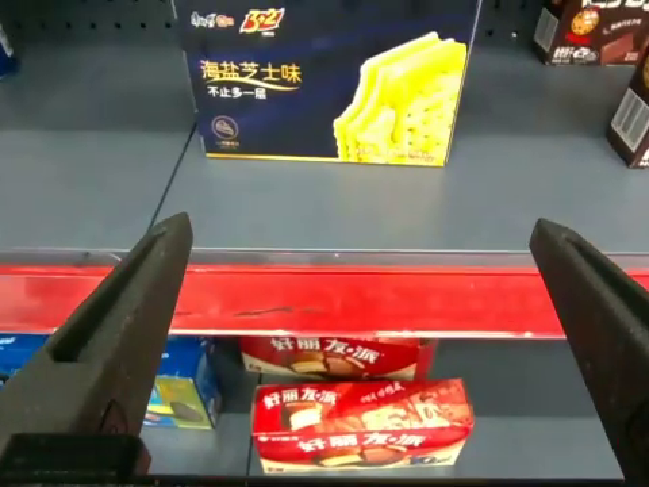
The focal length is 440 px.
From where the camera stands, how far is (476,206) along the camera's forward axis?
27.8 cm

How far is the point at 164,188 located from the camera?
0.287m

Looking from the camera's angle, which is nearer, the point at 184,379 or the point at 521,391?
the point at 184,379

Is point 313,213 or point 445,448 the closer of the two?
point 313,213

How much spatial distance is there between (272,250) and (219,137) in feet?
0.373

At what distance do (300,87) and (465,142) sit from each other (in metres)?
0.134

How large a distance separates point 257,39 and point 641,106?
0.253 metres

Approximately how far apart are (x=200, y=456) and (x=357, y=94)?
48.4 cm

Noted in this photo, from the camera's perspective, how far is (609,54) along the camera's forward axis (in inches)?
16.69

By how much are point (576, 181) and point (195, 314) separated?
0.257 metres

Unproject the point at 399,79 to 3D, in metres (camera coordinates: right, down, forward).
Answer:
(0.047, -0.103, 0.275)

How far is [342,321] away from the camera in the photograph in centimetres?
24.6

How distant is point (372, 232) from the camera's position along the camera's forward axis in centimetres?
26.3

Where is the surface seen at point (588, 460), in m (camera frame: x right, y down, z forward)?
(0.336, 0.276, 0.551)

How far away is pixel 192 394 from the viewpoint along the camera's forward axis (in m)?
0.519

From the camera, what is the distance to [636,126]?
29.1cm

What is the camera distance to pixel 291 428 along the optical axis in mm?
488

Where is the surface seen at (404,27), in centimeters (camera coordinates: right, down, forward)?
(4.6, -12.4, 25.3)

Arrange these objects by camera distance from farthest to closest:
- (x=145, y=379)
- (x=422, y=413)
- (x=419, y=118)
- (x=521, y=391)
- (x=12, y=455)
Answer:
(x=521, y=391)
(x=422, y=413)
(x=419, y=118)
(x=145, y=379)
(x=12, y=455)

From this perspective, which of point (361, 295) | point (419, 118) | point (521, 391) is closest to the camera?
point (361, 295)

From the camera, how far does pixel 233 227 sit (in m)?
0.261

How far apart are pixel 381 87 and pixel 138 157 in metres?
0.173
